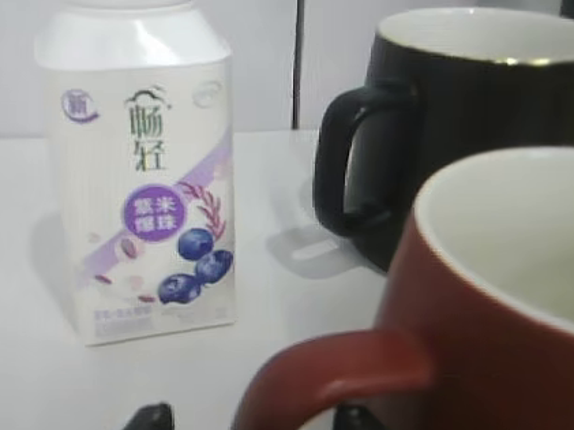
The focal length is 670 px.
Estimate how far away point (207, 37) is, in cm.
19.3
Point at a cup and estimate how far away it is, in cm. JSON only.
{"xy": [466, 82], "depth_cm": 21.7}
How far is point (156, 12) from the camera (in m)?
0.184
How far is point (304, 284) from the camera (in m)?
0.256
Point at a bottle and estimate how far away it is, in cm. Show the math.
Position in the image: (132, 62)
Edge pixels: (52, 160), (230, 134)
Size in the image = √((230 - 52)² + (160 - 134)²) = 180 px
Real size ≈ 5.2 cm
Distance from the camera = focal length · real size / size in the image = 670 · 5.2 / 180 = 19.4 cm
